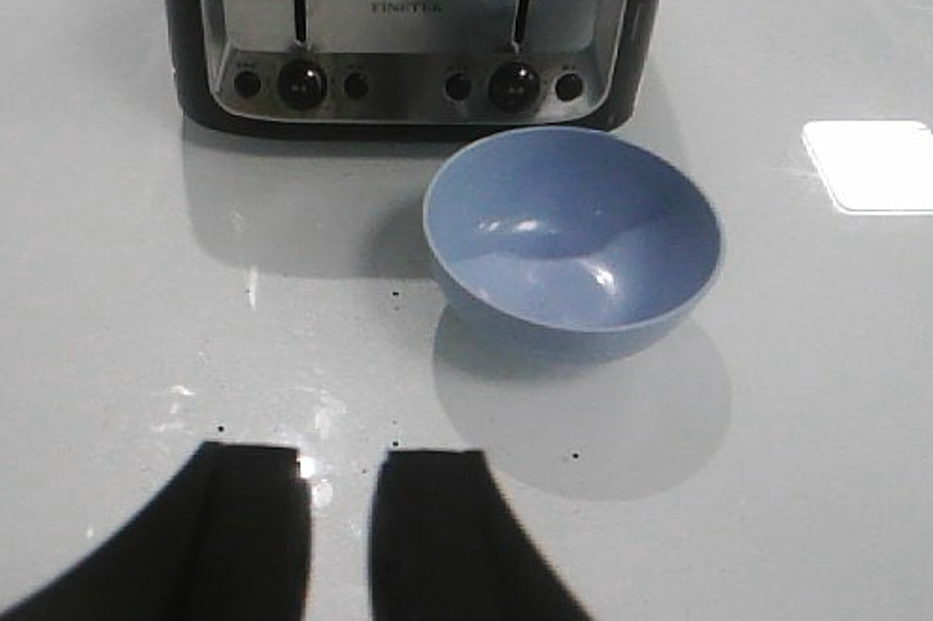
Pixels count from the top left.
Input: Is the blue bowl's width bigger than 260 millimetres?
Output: no
